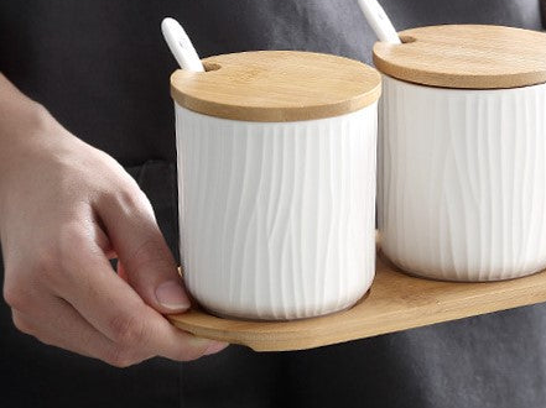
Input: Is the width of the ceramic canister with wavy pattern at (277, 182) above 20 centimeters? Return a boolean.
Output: false
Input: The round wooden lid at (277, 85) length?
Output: Probably 9.2 centimeters.
